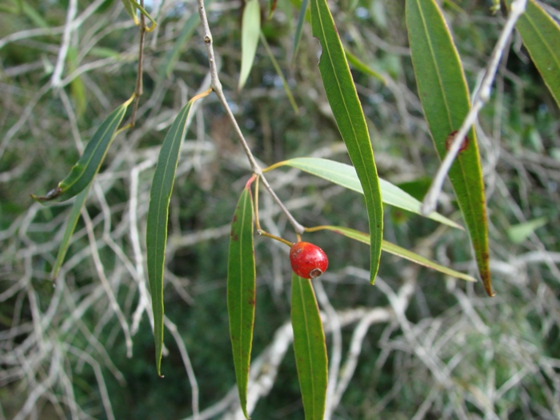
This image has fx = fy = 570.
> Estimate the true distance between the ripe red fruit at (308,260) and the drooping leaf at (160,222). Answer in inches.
Around 1.5 inches.
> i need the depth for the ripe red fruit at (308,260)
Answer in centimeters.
Roughly 14.6 centimeters from the viewpoint.
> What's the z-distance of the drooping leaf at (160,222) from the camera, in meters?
Around 0.141 meters.
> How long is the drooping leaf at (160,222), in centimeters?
It measures roughly 6.9 centimeters.
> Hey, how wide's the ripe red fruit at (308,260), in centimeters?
0.9 centimeters, roughly.
